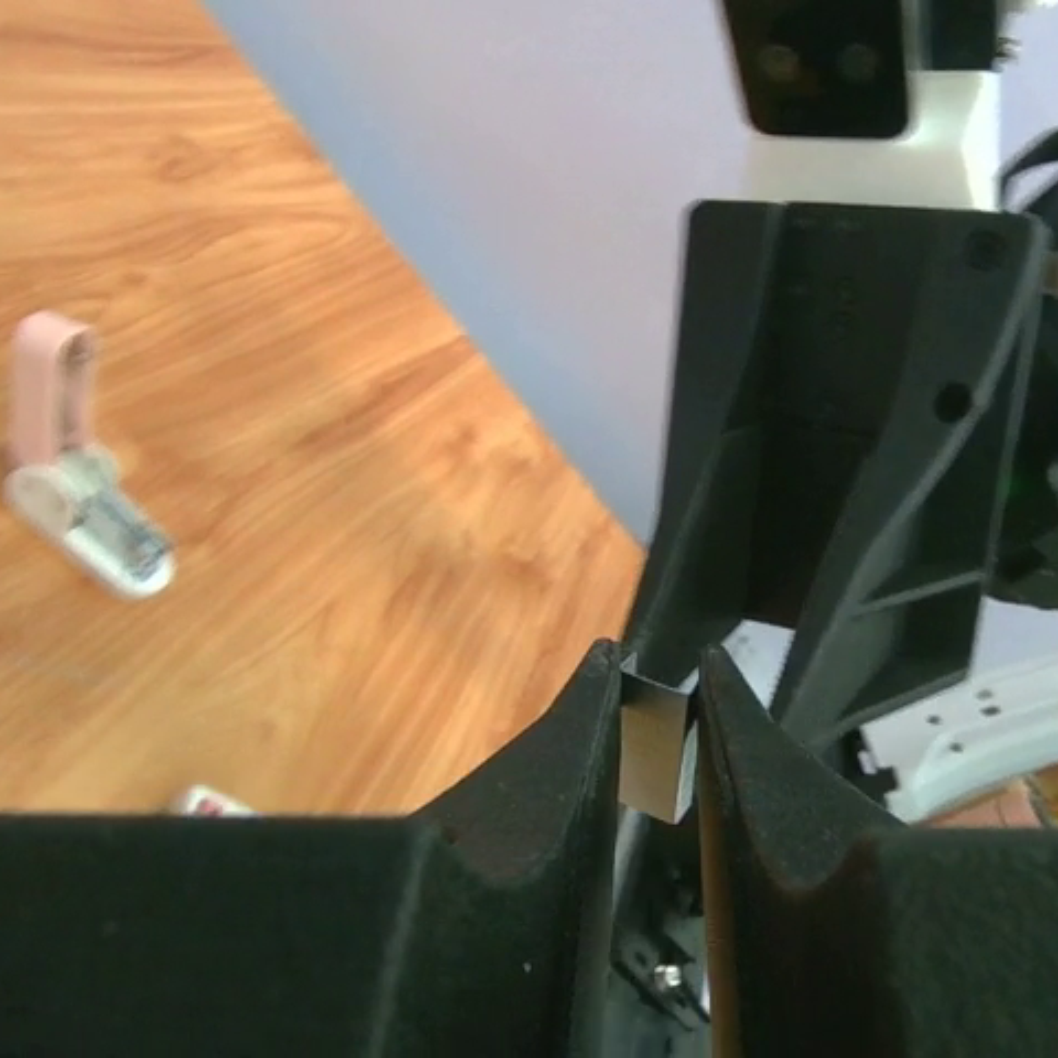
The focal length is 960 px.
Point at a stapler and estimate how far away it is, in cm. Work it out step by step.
Location: (76, 472)
Edges: (18, 329), (114, 591)
Span in pixels = √((114 − 18)² + (591 − 329)²) = 279 px
Actual span ≈ 10.2 cm
Depth = focal length × actual span ÷ span in pixels = 960 × 10.2 ÷ 279 = 35.1 cm
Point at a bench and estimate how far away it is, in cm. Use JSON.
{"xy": [373, 508], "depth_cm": 52.7}
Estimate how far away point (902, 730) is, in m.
0.51
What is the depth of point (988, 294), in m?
0.19
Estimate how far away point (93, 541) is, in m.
0.36
